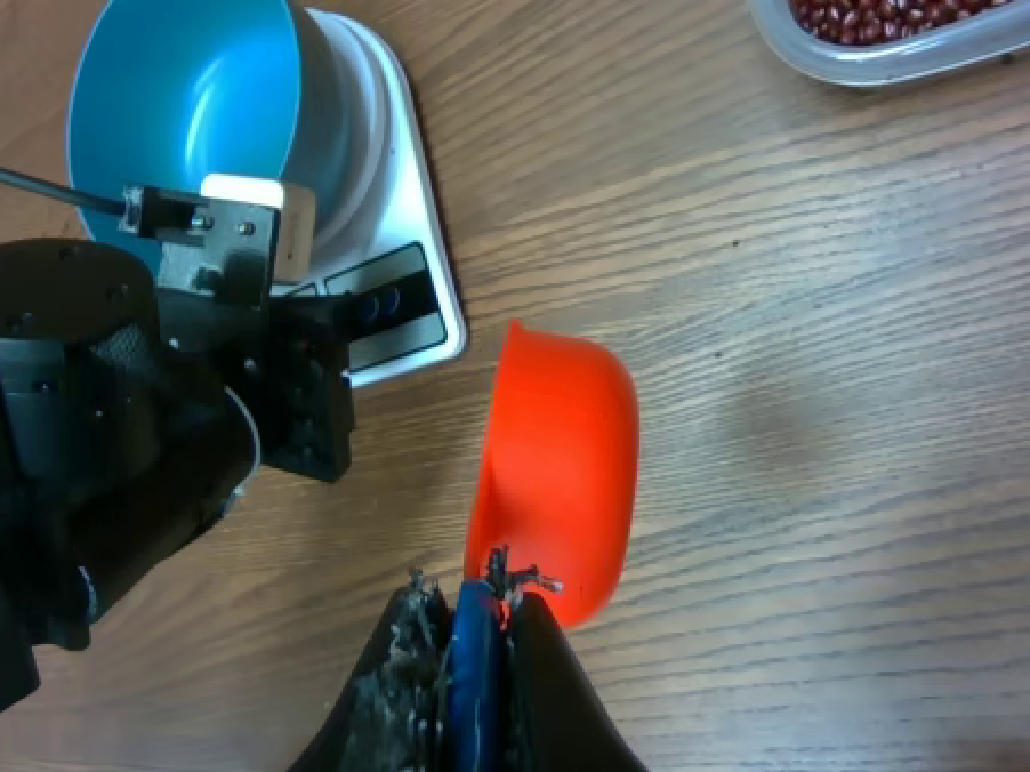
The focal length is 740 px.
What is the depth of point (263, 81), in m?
0.42
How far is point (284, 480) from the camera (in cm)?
45.6
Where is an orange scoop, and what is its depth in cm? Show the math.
Pixel: (560, 453)
Endpoints: (482, 465), (633, 490)
Size in the image = sqrt((633 - 482)^2 + (490 - 465)^2) = 153 px
Actual size ≈ 2.9 cm
Distance = focal length * actual size / size in the image = 740 * 2.9 / 153 = 14.0 cm
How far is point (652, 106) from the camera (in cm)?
35.6
